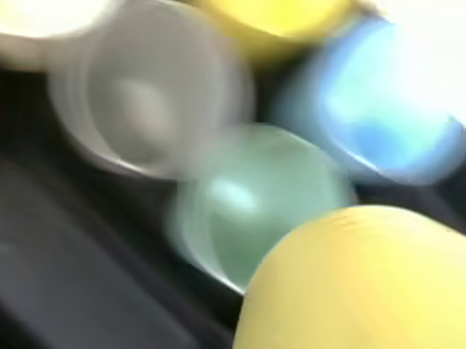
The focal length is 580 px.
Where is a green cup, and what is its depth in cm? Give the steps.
Position in the image: (270, 183)
Opposite edges: (187, 260), (316, 149)
Size in the image = √((316 - 187)² + (260 - 149)²) = 170 px
True size ≈ 8.3 cm
Depth = focal length · true size / size in the image = 580 · 8.3 / 170 = 28.3 cm
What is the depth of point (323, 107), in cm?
26.8
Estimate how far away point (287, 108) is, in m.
0.282
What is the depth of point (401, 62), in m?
0.271
